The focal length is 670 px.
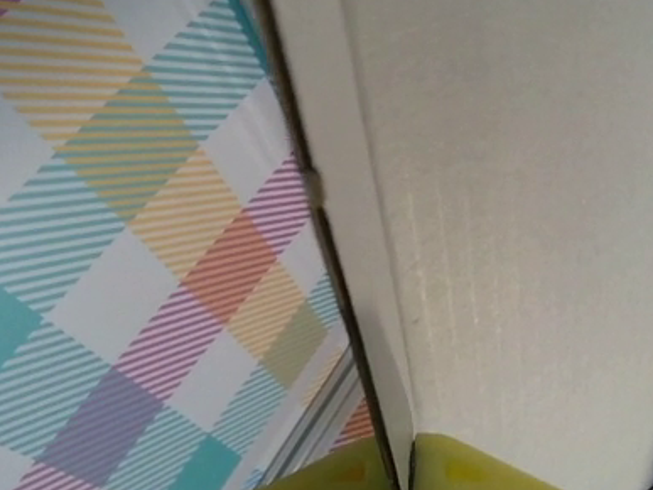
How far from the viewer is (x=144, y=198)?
1.743 ft

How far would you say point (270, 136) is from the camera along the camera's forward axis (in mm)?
614

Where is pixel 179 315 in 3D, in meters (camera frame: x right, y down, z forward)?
(-0.130, 0.062, 0.611)

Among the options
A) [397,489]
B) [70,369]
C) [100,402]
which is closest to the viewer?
[397,489]

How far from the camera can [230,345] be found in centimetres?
68.5

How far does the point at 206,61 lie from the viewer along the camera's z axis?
52.5cm

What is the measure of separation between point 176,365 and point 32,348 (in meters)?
0.153

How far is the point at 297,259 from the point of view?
0.719m

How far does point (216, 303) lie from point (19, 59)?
0.294 m

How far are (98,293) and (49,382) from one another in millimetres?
76

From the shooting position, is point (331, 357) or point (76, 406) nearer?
point (76, 406)

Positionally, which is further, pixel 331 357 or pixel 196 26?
pixel 331 357

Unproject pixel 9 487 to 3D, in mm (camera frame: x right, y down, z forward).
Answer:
(-240, 184, 534)

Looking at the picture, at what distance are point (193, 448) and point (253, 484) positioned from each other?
0.499 feet

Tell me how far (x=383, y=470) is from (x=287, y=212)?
1.974 feet

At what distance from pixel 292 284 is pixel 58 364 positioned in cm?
26.6

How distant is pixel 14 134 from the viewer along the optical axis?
0.433 m

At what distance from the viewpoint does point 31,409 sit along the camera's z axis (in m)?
0.522

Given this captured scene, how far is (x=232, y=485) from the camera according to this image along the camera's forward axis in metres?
0.780

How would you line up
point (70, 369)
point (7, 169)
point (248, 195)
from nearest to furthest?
point (7, 169) → point (70, 369) → point (248, 195)

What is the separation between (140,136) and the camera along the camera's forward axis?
1.661 feet

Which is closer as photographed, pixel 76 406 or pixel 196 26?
pixel 196 26

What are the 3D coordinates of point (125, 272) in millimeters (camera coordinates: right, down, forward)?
(-158, 22, 544)
